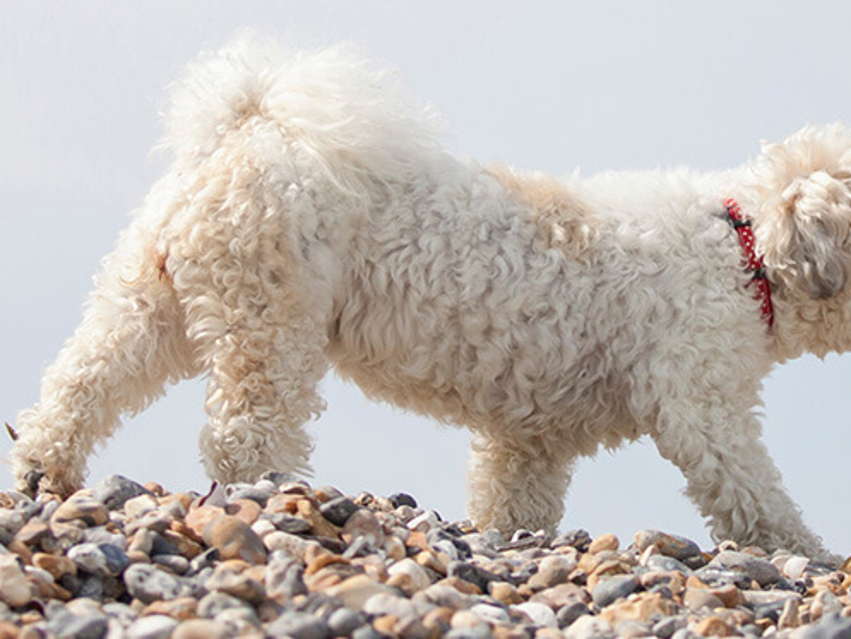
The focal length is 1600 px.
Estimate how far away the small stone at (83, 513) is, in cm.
559.0
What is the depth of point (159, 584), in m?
4.863
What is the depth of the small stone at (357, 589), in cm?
474.6
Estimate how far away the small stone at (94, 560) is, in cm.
499.6
